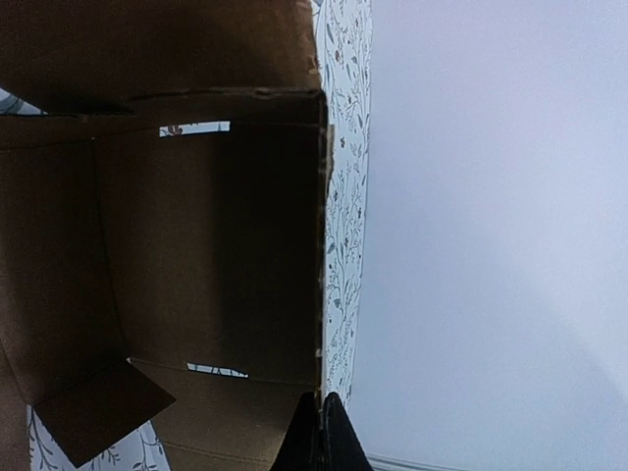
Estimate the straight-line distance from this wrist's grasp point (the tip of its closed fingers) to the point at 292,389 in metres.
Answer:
0.055

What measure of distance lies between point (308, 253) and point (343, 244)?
0.356m

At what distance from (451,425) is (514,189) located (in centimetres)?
47.6

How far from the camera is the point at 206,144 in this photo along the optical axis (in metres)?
0.128

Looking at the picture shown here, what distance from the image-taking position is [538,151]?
1.507 ft

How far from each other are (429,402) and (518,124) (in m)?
0.543

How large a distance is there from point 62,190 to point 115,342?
0.082 m

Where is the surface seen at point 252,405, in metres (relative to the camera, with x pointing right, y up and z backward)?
(-0.031, -0.085, -0.148)

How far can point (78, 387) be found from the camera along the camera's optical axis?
0.396 feet

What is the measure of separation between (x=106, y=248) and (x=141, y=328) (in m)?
0.044

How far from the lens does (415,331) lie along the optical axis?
0.578 m

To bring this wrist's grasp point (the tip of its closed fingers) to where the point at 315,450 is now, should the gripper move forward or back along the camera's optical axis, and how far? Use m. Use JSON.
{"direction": "back", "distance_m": 0.026}

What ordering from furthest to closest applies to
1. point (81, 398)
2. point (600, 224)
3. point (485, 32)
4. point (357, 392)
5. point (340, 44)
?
point (357, 392)
point (485, 32)
point (600, 224)
point (340, 44)
point (81, 398)

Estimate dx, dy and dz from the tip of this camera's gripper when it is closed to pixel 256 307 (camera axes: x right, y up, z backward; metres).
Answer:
(-0.027, 0.021, -0.047)

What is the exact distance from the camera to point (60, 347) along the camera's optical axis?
115 millimetres

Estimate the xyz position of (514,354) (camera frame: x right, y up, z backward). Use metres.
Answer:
(0.363, -0.222, -0.511)

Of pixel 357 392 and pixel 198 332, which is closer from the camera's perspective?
pixel 198 332

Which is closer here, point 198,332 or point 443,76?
point 198,332

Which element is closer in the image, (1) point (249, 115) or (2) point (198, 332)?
(1) point (249, 115)

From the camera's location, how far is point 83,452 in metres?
0.095

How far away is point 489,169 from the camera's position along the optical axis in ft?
1.631

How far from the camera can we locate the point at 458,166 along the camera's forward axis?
516mm

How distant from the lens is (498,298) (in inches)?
20.25

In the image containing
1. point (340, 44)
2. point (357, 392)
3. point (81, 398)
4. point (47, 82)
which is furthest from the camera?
point (357, 392)

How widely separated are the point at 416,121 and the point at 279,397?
1.666 feet

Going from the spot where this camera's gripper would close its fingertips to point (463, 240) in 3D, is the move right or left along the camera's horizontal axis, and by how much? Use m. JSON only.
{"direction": "right", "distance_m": 0.249}

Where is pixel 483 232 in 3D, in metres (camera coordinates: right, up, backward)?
(0.280, 0.002, -0.514)
